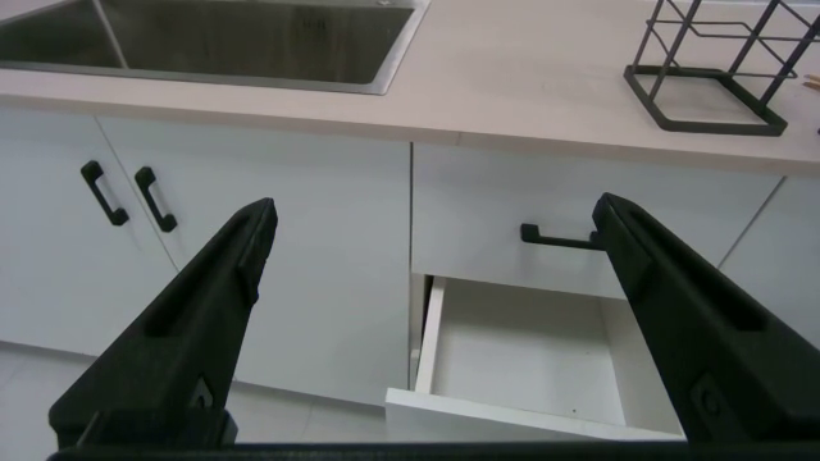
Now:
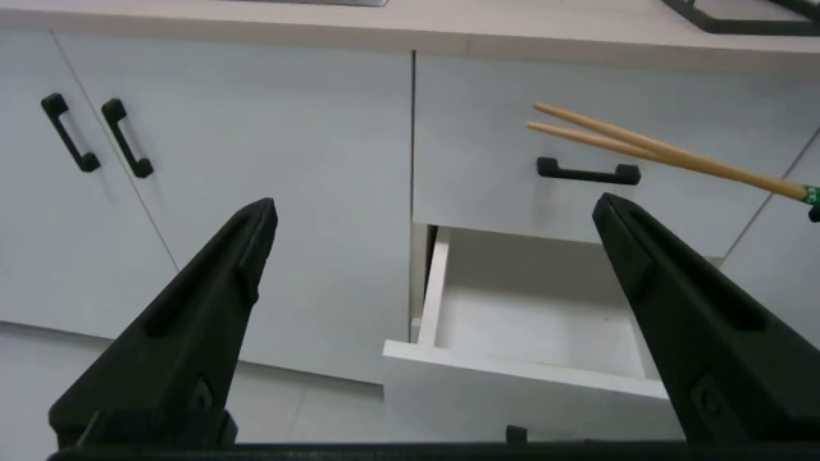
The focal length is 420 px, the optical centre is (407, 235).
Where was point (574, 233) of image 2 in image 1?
[554, 285]
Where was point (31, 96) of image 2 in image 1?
[71, 163]
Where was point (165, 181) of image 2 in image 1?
[187, 233]
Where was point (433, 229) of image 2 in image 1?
[430, 279]
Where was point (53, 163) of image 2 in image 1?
[86, 216]
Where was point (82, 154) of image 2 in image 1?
[114, 210]
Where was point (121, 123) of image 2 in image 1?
[151, 187]
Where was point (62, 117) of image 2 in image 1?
[98, 180]
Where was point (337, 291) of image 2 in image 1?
[342, 328]
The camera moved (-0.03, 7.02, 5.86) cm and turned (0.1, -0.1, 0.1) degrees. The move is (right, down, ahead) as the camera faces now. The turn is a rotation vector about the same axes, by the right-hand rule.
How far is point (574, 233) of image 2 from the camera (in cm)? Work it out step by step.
Match in image 1: (554, 285)
Lens distortion: small
Corrected for the turn = (554, 285) rotated by (-0.1, 0.1, -0.1) degrees = (555, 286)
Shift in y = 286 - 233 = 53 px
Pixels from centre = 286 - 235 = 51 px
Depth = (focal length * move down - pixels from centre * move ahead) / shift = (420 * 7.02 - 51 * 5.86) / 53 = (2948.4 - 298.86) / 53 = 2649.54 / 53 = 50.0 cm
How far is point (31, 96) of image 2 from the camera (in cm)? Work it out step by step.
Match in image 1: (71, 163)
Lens distortion: small
Corrected for the turn = (71, 163) rotated by (-0.1, 0.1, -0.1) degrees = (72, 164)
Shift in y = 164 - 96 = 68 px
Pixels from centre = 164 - 235 = -71 px
Depth = (focal length * move down - pixels from centre * move ahead) / shift = (420 * 7.02 - (-71) * 5.86) / 68 = (2948.4 - (-416.06)) / 68 = 3364.46 / 68 = 49.5 cm
